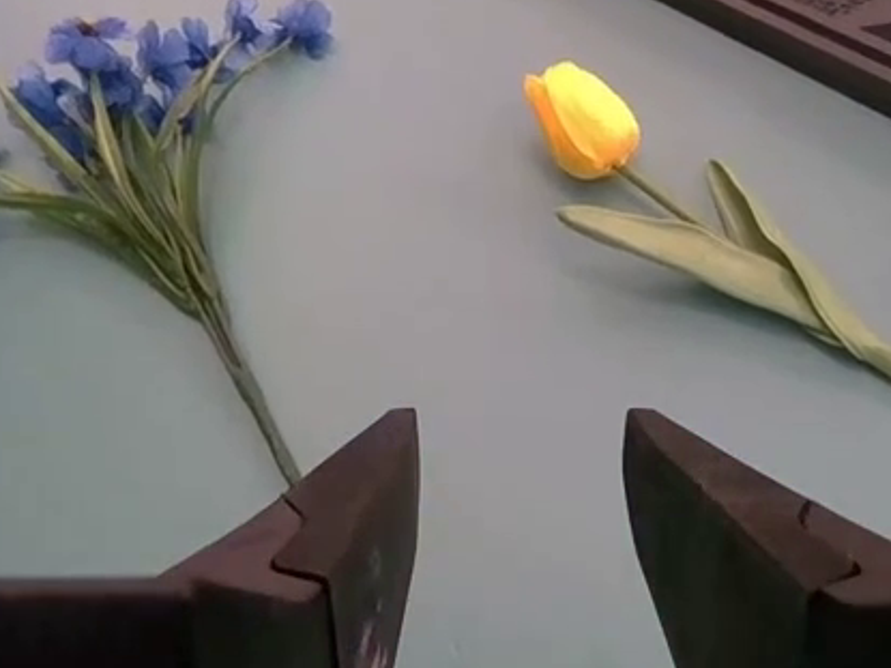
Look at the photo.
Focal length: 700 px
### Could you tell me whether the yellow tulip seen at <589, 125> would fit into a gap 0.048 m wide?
yes

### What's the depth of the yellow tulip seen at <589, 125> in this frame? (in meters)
Around 0.260 m.

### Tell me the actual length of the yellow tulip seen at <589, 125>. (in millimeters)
Best guess, 47 mm.

